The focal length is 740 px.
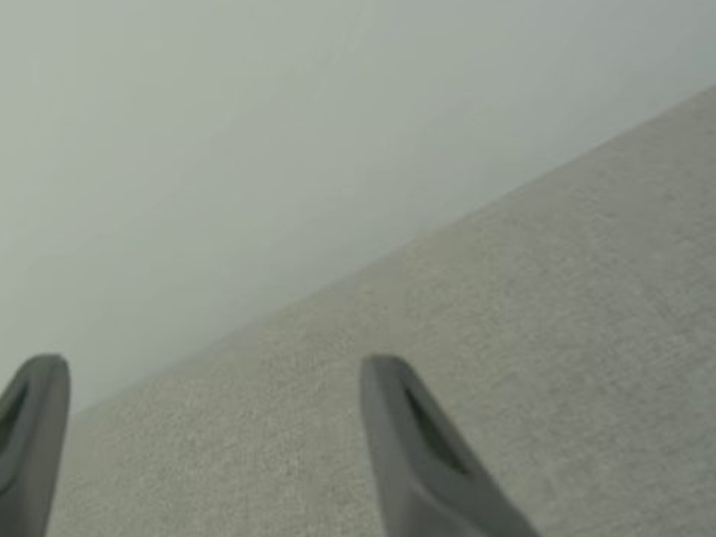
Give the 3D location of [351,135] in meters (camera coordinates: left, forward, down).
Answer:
(0.008, 0.631, -0.110)

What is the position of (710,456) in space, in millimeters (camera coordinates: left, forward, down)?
(-107, 246, 58)

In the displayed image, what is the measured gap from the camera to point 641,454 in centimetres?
25.6

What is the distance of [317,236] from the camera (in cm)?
66.5

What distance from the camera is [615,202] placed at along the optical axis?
39.5 cm

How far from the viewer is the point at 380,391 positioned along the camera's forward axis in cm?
9.8

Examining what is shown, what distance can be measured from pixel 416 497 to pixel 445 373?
25.2 cm

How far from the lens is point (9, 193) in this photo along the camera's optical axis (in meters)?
0.612

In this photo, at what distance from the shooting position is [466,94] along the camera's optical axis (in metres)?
0.629

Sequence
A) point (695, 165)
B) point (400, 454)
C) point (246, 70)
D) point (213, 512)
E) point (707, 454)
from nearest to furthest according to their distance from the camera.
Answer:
point (400, 454) < point (707, 454) < point (213, 512) < point (695, 165) < point (246, 70)

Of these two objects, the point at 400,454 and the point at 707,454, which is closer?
the point at 400,454

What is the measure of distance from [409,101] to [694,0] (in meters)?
0.217

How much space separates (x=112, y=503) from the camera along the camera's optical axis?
364 millimetres

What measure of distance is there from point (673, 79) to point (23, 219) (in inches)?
21.62

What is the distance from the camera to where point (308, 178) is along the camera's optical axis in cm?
64.2

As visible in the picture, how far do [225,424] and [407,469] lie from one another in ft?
1.005

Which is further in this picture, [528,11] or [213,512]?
[528,11]

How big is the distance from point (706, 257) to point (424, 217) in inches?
13.93

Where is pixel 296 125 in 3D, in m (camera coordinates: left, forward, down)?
(0.053, 0.621, -0.118)

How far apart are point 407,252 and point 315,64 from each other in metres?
0.219

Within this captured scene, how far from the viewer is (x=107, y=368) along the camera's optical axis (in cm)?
70.1

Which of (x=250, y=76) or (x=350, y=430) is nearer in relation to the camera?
(x=350, y=430)

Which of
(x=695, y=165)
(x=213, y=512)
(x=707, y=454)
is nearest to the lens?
(x=707, y=454)
